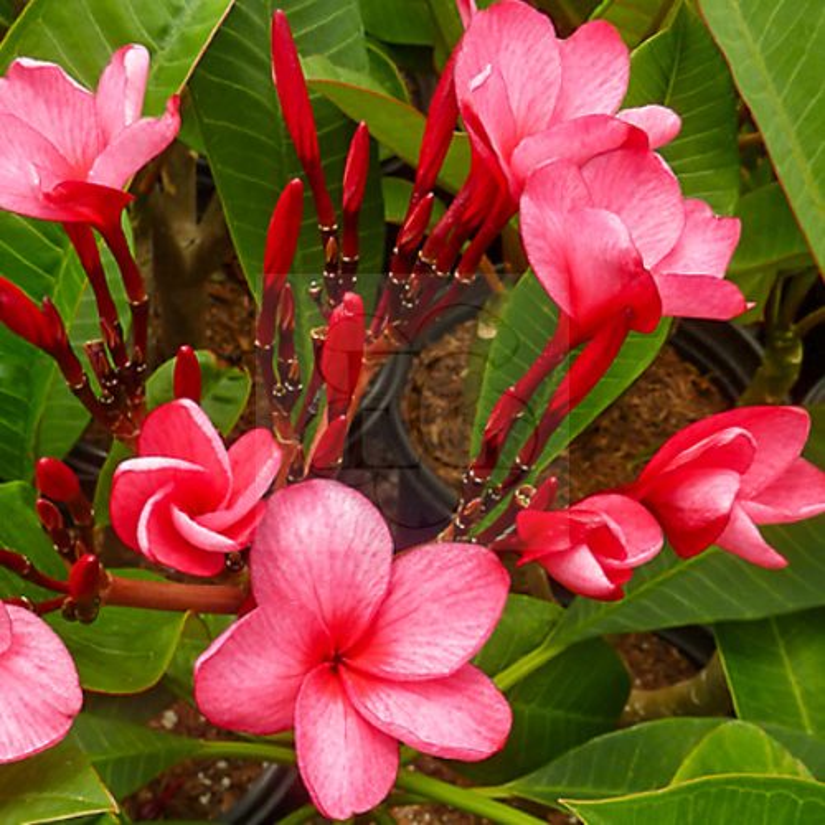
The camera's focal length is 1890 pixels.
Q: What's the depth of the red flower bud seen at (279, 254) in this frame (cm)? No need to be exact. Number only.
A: 48
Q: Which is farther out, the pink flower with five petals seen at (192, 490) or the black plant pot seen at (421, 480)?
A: black plant pot
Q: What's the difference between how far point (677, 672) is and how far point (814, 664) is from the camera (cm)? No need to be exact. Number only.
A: 32
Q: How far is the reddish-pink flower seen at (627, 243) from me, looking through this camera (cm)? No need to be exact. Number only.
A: 45
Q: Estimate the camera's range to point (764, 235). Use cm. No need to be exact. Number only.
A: 73
